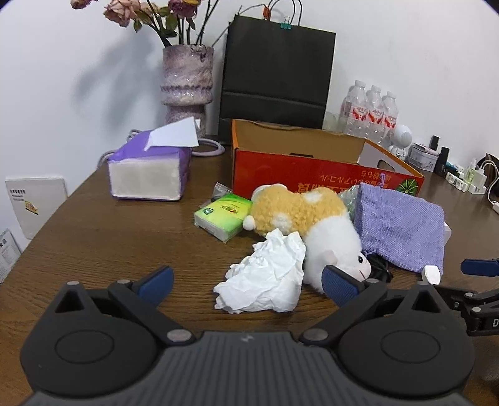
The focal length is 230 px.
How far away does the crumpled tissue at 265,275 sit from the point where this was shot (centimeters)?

17.2 cm.

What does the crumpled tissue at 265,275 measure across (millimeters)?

62 mm.

